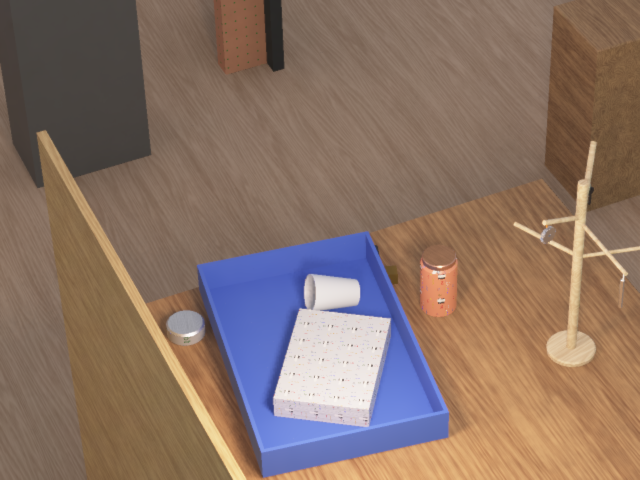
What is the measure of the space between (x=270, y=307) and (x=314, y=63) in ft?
6.914

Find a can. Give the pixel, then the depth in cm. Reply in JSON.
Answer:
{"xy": [185, 328], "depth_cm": 457.2}

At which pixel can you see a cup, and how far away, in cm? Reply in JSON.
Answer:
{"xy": [330, 292], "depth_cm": 456.1}

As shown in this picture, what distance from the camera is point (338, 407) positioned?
434.8 cm

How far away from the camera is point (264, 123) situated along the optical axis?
6409 millimetres

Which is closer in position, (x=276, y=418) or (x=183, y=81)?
(x=276, y=418)

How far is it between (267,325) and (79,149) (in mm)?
1729

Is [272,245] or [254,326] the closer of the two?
[254,326]

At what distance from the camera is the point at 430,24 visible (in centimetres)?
678.5

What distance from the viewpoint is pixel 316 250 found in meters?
4.722

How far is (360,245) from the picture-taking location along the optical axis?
474.8 centimetres

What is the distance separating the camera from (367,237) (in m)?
4.721

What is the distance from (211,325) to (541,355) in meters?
0.732

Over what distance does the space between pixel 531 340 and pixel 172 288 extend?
1558 millimetres

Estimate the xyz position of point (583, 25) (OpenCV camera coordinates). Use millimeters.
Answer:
(730, -594, 5759)

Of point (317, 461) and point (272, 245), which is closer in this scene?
point (317, 461)

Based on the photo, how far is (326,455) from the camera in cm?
428.2

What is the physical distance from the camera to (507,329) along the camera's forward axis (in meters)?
4.593

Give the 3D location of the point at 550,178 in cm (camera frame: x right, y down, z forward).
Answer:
(68.4, -18.3, 617.2)
